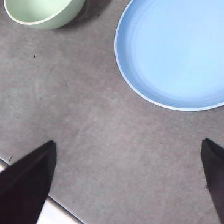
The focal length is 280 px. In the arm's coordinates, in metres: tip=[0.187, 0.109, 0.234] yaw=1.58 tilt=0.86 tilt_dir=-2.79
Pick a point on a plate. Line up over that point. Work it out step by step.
Plate: at (198, 37)
Spot straight below the gripper: (196, 184)
Offset right in the image ≈ 0.021 m
Offset up in the image ≈ 0.178 m
Image right, in the arm's axes = (cos(yaw), sin(yaw)) = (cos(1.58), sin(1.58)) = (-0.009, 1.000)
Image up, in the arm's axes = (-sin(yaw), cos(yaw)) = (-1.000, -0.009)
Move = offset right × image right + offset up × image up = 0.021 × (-0.009, 1.000) + 0.178 × (-1.000, -0.009) = (-0.178, 0.019) m
Target = tip + move = (0.187, 0.109) + (-0.178, 0.019) = (0.009, 0.128) m
Length of the move = √((-0.178)² + 0.019²) = 0.179 m
Already lined up (within 0.02 m)? 0.179 ≥ 0.02, so no
